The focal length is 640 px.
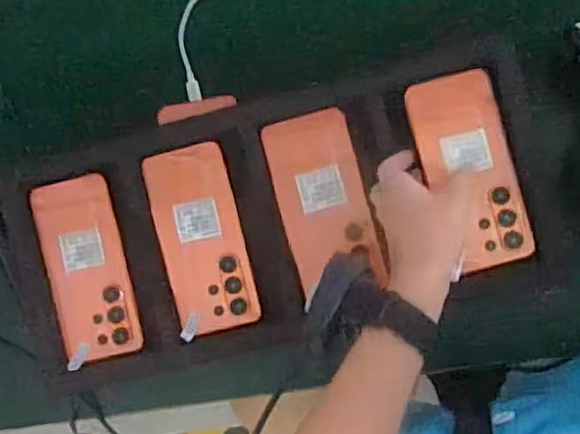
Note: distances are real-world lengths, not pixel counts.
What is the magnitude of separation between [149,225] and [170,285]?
0.059 metres

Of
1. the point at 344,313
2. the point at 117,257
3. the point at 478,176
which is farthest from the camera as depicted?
the point at 117,257

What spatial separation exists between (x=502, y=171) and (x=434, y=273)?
0.468 ft

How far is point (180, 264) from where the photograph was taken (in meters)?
0.593

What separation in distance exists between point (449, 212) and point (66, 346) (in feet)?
1.232

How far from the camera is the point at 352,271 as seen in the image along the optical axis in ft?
1.472

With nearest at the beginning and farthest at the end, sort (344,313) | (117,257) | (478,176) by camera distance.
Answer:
1. (344,313)
2. (478,176)
3. (117,257)

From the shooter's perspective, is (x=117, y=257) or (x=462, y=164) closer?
(x=462, y=164)

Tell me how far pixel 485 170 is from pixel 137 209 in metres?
0.316

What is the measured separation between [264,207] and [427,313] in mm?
197

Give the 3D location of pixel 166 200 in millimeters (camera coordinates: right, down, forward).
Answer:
(-113, -15, 594)

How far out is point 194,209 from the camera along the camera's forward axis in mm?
589

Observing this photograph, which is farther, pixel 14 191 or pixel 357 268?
pixel 14 191

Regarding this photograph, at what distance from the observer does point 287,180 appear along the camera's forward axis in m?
0.578

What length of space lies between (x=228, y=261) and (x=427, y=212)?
196mm

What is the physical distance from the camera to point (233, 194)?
58.6 cm

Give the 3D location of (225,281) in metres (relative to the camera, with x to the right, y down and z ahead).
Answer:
(-0.058, 0.059, 0.586)

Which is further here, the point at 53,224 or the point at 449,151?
the point at 53,224

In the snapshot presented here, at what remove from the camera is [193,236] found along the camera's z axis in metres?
0.589

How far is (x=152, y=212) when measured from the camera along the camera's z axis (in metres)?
0.595

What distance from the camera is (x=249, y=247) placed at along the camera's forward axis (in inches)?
23.09

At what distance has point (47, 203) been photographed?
2.023 feet

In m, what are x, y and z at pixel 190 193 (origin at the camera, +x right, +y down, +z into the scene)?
(-0.090, -0.021, 0.589)
